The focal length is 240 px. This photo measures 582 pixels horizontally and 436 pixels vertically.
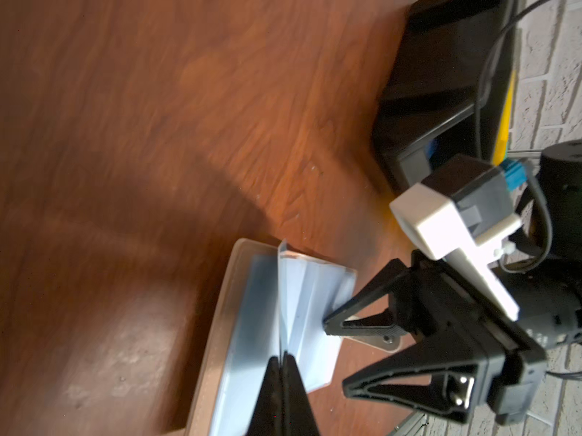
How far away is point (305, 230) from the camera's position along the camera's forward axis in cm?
17.4

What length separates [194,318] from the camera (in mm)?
119

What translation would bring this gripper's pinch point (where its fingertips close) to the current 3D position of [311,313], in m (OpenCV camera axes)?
(0.018, 0.016, 0.092)

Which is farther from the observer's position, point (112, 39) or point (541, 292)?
point (541, 292)

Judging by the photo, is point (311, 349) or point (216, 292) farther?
point (311, 349)

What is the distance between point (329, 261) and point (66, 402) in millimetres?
168

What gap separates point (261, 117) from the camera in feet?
0.435

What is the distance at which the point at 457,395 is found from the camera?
5.22 inches

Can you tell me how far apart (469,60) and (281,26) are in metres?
0.156

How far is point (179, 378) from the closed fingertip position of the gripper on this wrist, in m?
0.061

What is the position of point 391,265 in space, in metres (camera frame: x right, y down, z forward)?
(0.083, 0.038, 0.206)

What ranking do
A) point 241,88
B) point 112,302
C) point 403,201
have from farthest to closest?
point 403,201, point 241,88, point 112,302

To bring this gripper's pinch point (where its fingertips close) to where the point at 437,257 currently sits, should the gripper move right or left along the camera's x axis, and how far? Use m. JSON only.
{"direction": "right", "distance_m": 0.082}

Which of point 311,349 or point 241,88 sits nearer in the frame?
point 241,88

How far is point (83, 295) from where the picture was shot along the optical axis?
8.6 cm

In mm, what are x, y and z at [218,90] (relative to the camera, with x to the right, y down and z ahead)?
(-34, -55, 113)

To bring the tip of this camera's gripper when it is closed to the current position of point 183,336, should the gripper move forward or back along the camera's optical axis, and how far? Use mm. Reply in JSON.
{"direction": "forward", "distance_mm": 22}

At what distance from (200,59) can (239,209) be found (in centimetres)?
6.6

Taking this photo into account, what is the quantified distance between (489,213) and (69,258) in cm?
19.0

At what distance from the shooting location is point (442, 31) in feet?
0.747

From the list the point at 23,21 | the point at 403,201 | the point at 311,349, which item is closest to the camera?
the point at 23,21

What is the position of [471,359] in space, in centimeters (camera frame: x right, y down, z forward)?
(9.1, 6.7, 12.4)

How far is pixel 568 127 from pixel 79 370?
97.6 cm

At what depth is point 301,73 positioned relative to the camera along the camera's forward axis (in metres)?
0.150

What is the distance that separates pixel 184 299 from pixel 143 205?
0.149 ft

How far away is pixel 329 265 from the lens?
196mm

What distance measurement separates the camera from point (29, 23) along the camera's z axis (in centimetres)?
6.9
